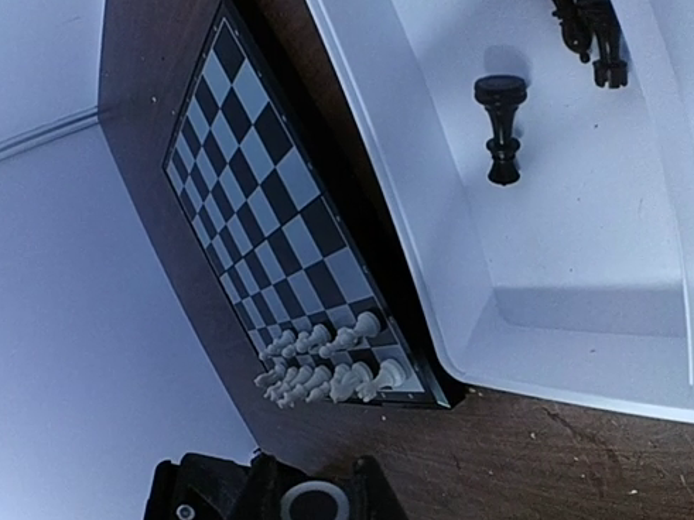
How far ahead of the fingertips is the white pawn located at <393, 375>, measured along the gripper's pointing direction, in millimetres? 147 mm
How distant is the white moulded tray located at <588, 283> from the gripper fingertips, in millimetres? 128 mm
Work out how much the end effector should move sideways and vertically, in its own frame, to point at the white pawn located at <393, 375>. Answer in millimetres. 47 mm to the right; 101 mm down
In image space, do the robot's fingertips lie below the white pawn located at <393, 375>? yes
